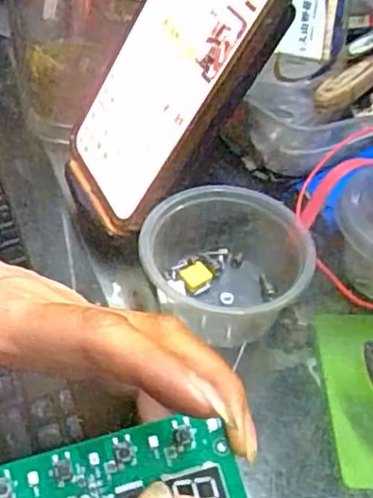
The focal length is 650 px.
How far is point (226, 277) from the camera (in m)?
0.289
